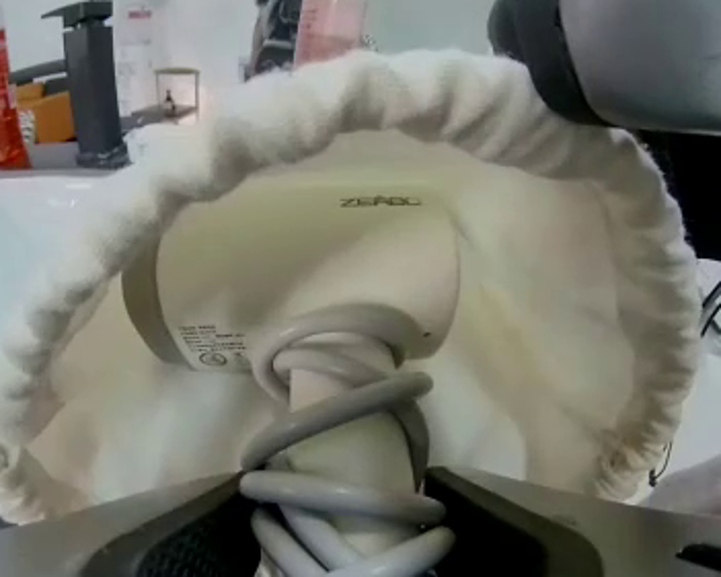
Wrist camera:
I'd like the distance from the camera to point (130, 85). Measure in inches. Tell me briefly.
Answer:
Point (130, 85) sits 79 in from the camera.
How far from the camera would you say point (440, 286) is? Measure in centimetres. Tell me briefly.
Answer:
The estimated depth of point (440, 286) from the camera is 10 cm.
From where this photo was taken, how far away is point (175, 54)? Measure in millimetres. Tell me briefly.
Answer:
The z-distance from the camera to point (175, 54) is 2002 mm.
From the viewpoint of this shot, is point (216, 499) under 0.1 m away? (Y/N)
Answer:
Y
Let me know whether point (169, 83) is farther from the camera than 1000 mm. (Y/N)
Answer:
Y
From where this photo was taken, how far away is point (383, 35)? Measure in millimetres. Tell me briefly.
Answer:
From the viewpoint of this photo, point (383, 35) is 2296 mm away.
